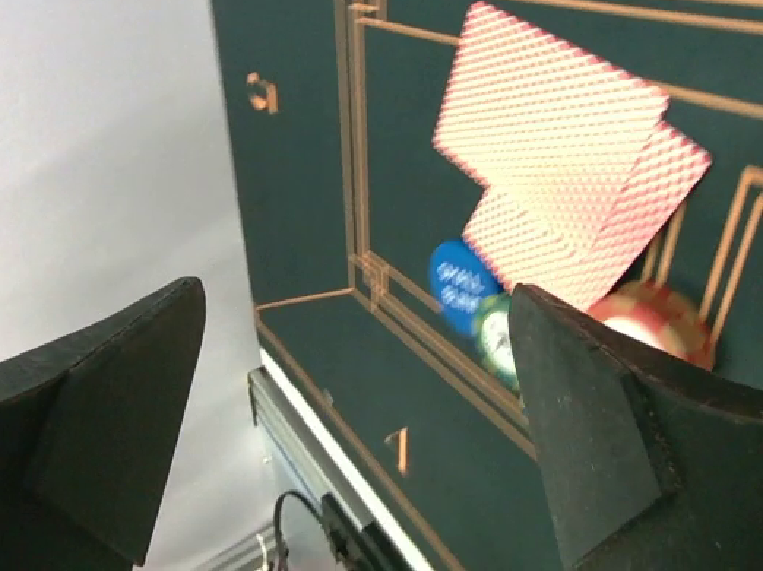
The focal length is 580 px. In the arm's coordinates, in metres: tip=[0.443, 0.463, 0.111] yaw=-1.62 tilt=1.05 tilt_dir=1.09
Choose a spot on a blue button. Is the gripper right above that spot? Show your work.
Blue button: at (464, 282)
Where the gripper would land: (597, 204)
Gap right in the image ≈ -0.062 m
Gap up in the image ≈ -0.069 m
Image right, in the arm's axes = (cos(yaw), sin(yaw)) = (cos(-1.62), sin(-1.62)) = (-0.049, -0.999)
Image up, in the arm's axes = (-sin(yaw), cos(yaw)) = (0.999, -0.049)
Move = gap right × image right + gap up × image up = -0.062 × (-0.049, -0.999) + (-0.069) × (0.999, -0.049) = (-0.066, 0.065) m
Goal = tip + move = (0.443, 0.463) + (-0.066, 0.065) = (0.377, 0.528) m
Length of the move = √((-0.066)² + 0.065²) = 0.093 m
Lined up (within 0.02 m)? 0.093 ≥ 0.02, so no
